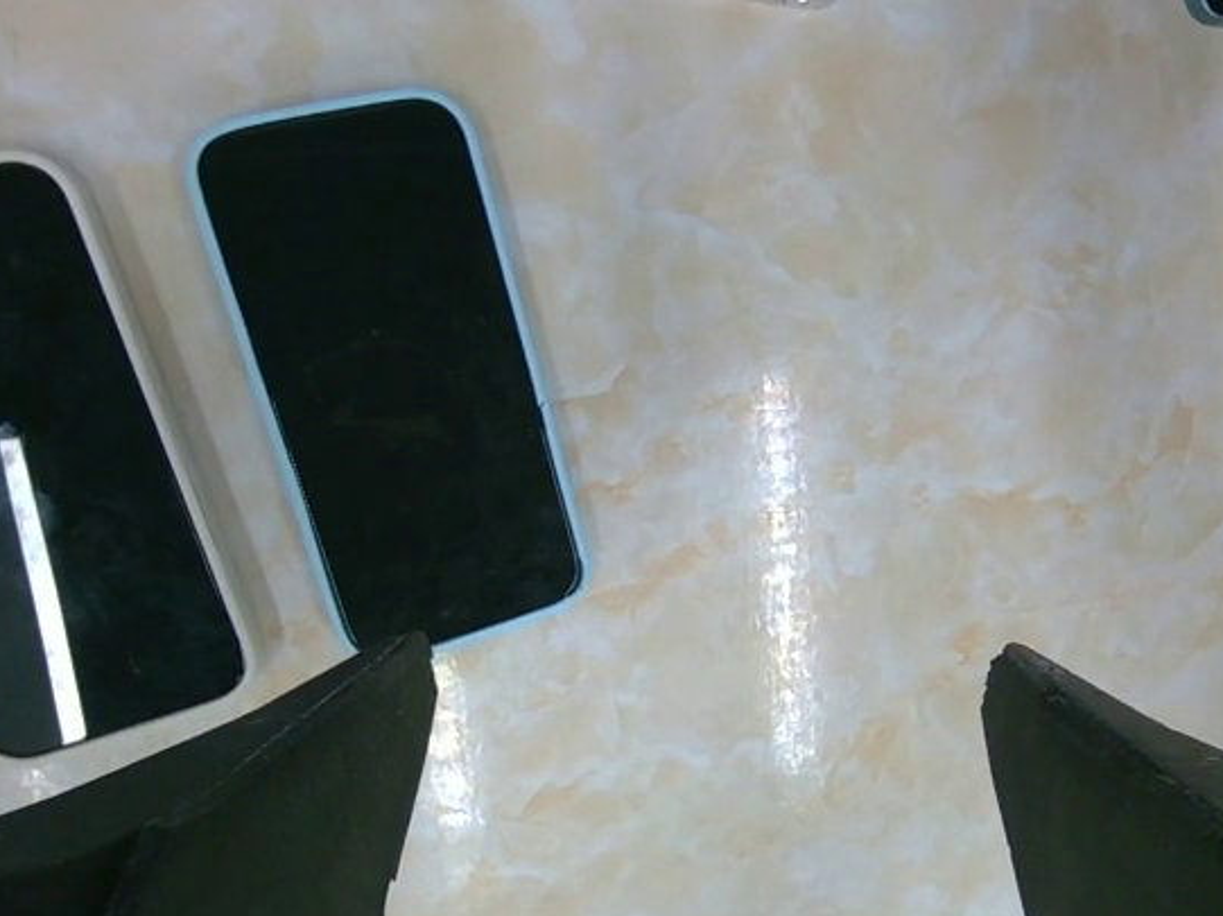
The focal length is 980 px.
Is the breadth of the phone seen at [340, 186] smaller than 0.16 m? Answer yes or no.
Yes.
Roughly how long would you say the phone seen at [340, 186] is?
0.148 m.
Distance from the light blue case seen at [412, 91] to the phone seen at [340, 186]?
0.032 m.
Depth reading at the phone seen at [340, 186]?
0.258 m.
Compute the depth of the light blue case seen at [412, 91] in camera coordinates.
0.260 m.
